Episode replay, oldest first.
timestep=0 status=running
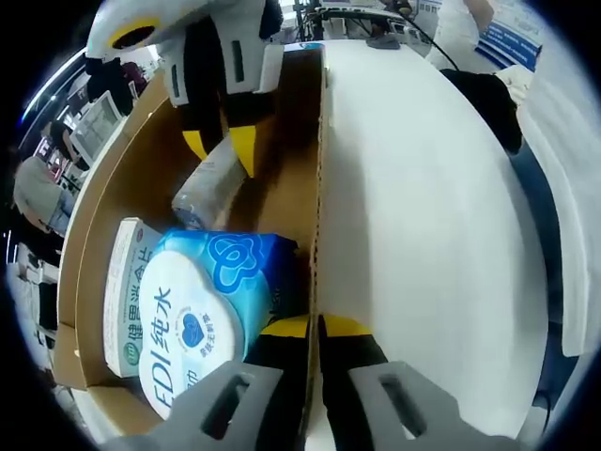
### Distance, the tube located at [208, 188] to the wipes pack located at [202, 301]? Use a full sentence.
distance from the tube located at [208, 188] to the wipes pack located at [202, 301] is roughly 7.0 cm

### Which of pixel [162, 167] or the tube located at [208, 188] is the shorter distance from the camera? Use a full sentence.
Pixel [162, 167] and the tube located at [208, 188] differ in depth, and the closer of them is the tube located at [208, 188].

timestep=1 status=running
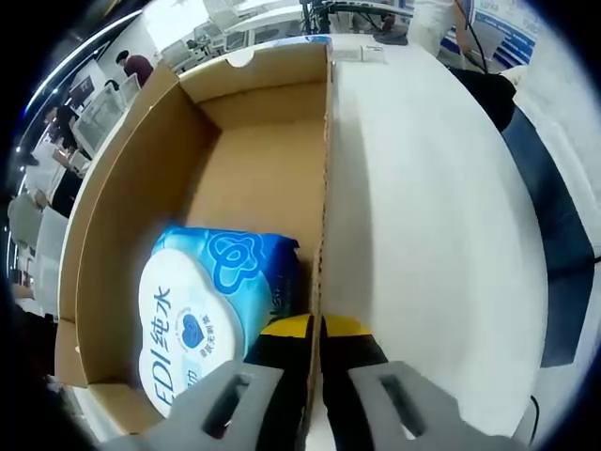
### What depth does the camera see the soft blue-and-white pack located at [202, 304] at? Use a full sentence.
The photo places the soft blue-and-white pack located at [202, 304] at a depth of 7.3 cm.

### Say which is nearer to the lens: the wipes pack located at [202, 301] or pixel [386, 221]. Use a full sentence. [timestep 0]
For the wipes pack located at [202, 301] versus pixel [386, 221], closer to the camera is the wipes pack located at [202, 301].

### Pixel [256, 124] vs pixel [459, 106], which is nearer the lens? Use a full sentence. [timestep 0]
Comparing pixel [256, 124] and pixel [459, 106], the smaller distance from the camera belongs to pixel [256, 124].

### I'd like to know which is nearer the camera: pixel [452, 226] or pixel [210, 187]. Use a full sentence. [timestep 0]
Of pixel [452, 226] and pixel [210, 187], the one in front from the camera's view is pixel [210, 187].

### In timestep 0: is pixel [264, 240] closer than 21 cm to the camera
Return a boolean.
True

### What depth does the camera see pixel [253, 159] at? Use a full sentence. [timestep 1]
The depth of pixel [253, 159] is 18.1 cm.

